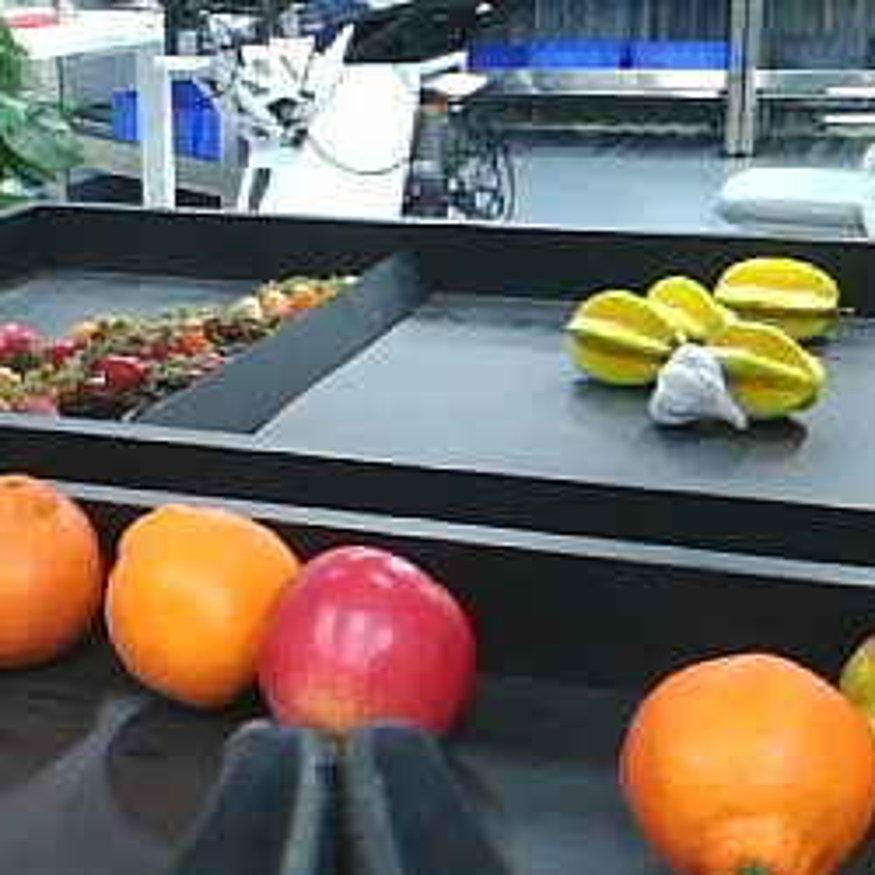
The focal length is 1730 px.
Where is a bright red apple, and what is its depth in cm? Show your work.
Pixel: (372, 642)
Edges: (264, 636), (474, 642)
Apparent size = √((474 - 264)² + (642 - 636)²) = 210 px
Physical size ≈ 9.2 cm
Depth = focal length × physical size / apparent size = 1730 × 9.2 / 210 = 75.8 cm
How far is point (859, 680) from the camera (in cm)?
73.0
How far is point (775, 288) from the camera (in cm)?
145.9
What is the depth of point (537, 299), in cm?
164.6
